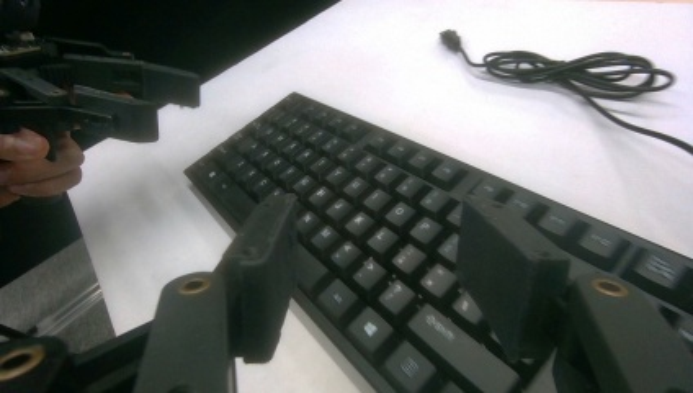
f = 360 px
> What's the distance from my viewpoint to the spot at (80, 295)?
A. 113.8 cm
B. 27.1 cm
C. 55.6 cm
A
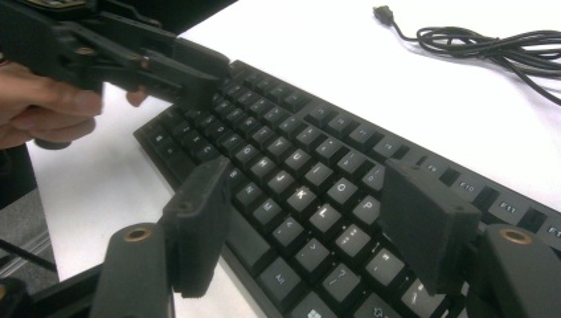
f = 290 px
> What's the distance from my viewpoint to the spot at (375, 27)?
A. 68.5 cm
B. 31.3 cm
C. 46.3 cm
B
